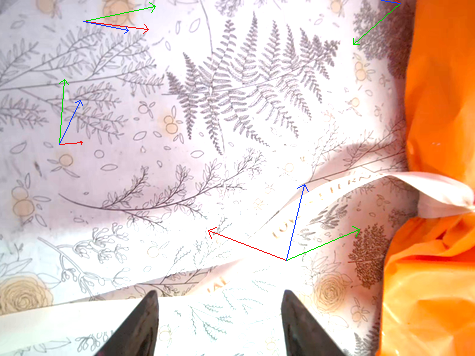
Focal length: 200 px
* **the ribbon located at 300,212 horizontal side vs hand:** right
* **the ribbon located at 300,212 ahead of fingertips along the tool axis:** 0.092 m
